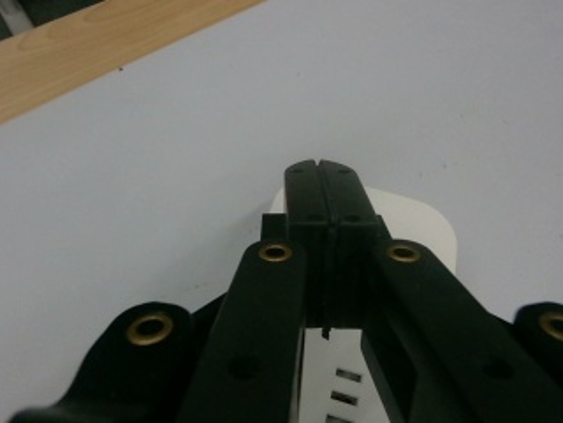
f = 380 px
> how about pixel (138, 154), is it farther than 8 cm from the camera
Answer yes or no.
Yes
> how about pixel (220, 74), is it farther than 9 cm from the camera
Answer yes or no.
Yes
> how about pixel (361, 34), is it farther than 60 cm from the camera
Answer yes or no.
No
> how about pixel (438, 20), is it farther than 10 cm from the camera
Answer yes or no.
Yes
> how about pixel (391, 395), is it farther than 10 cm from the camera
Answer yes or no.
No
> how about pixel (196, 37), is it farther than 13 cm from the camera
Answer yes or no.
Yes
